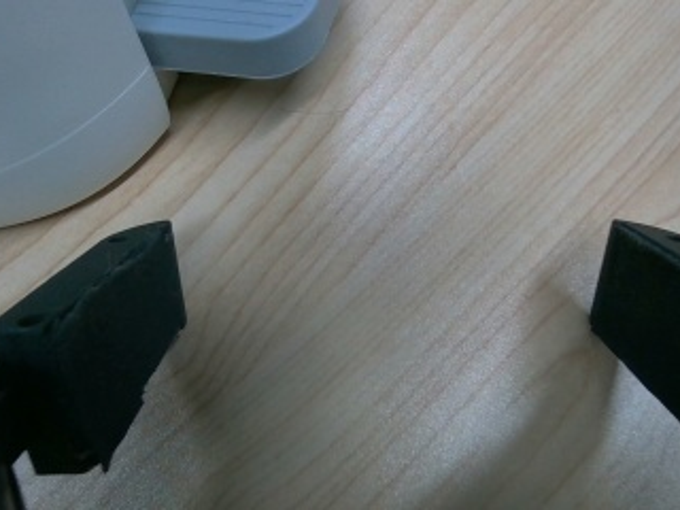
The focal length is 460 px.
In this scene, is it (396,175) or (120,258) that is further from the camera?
(396,175)

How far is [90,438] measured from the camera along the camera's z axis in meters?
0.064

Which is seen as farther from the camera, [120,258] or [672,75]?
[672,75]

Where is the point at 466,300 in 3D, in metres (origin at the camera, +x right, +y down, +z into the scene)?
(0.028, 0.010, 0.100)

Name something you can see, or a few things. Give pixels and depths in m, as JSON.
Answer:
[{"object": "pedal", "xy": [228, 35], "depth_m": 0.091}]

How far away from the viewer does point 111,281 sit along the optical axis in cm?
7.0

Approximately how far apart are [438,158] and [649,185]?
2.05 inches

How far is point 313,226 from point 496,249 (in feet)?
0.139

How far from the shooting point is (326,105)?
0.122 m

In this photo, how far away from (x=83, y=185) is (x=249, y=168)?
0.037 m

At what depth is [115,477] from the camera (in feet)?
0.287

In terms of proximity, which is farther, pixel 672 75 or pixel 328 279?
pixel 672 75

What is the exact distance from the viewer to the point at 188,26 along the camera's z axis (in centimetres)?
9.3

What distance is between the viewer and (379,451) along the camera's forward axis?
8.8cm

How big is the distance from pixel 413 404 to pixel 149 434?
0.170 feet

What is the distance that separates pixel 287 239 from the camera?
0.349 ft

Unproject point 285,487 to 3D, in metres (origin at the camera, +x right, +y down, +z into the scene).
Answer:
(-0.010, 0.043, 0.086)

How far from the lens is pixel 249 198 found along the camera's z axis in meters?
0.111
